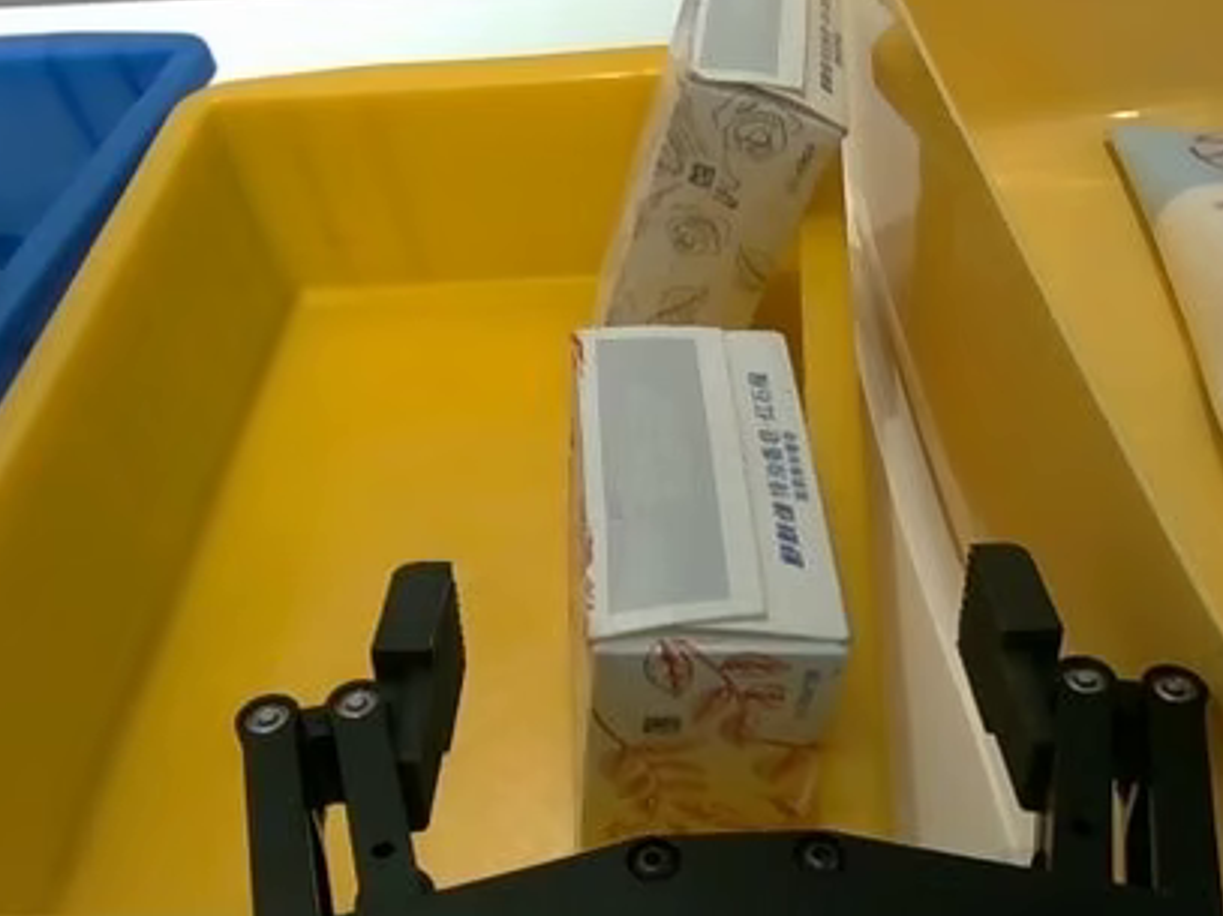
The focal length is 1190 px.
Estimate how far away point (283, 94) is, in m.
0.303
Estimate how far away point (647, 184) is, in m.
0.249
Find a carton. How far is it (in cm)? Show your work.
Pixel: (710, 599)
Opposite edges: (583, 587), (835, 580)
Apparent size = √((835 − 583)² + (587 − 580)²) = 252 px
True size ≈ 3.2 cm
Distance = focal length × true size ÷ apparent size = 1190 × 3.2 ÷ 252 = 15.1 cm
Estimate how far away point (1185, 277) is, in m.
0.296
